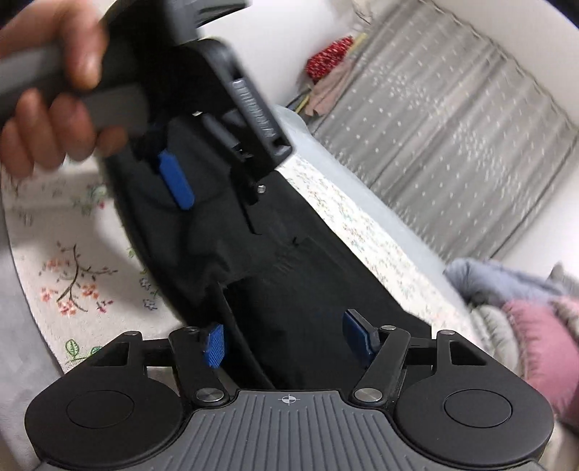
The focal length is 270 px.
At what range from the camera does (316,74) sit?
2.103m

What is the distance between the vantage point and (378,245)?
54.4 centimetres

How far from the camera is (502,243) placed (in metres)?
1.851

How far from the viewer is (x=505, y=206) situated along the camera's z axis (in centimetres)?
179.2

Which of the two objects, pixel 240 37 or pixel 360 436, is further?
pixel 240 37

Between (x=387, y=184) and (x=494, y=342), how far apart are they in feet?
6.062

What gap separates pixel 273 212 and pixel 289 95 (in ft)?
7.854

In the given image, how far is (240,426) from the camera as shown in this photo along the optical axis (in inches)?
1.84

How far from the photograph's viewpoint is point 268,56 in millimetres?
1681

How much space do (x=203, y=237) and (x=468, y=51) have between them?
2848 millimetres

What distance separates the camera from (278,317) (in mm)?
210

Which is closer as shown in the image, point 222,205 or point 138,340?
point 138,340

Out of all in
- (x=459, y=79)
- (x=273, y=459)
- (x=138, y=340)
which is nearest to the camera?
(x=273, y=459)

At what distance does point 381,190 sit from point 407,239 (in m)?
1.373

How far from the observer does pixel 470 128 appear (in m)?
1.795

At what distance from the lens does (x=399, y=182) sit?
217.2cm

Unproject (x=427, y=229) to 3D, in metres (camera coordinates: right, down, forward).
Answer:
(1.178, -0.191, 2.148)

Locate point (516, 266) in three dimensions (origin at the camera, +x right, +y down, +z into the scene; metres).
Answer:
(1.772, 0.120, 1.594)

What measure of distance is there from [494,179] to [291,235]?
236.6 cm

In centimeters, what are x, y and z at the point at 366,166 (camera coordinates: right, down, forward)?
(65.9, -74.7, 224.8)

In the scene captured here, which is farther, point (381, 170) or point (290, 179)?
point (381, 170)

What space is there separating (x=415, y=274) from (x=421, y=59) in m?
2.323

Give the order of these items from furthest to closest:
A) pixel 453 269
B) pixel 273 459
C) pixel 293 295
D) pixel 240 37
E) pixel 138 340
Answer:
pixel 240 37
pixel 453 269
pixel 293 295
pixel 138 340
pixel 273 459
